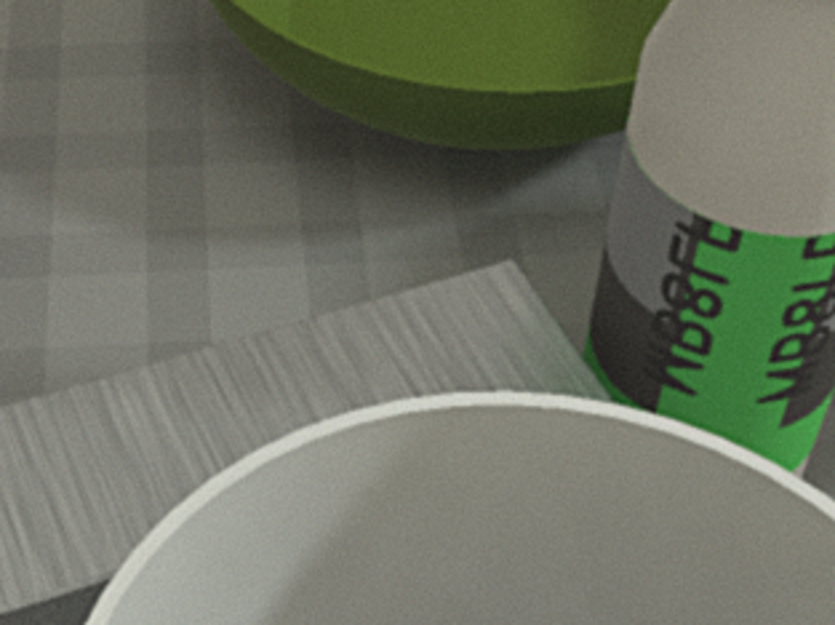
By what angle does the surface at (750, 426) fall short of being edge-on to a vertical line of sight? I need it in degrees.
0
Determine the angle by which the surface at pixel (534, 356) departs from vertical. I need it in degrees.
90
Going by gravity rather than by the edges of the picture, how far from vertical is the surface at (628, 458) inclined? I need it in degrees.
0
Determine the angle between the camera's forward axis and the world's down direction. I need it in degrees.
44
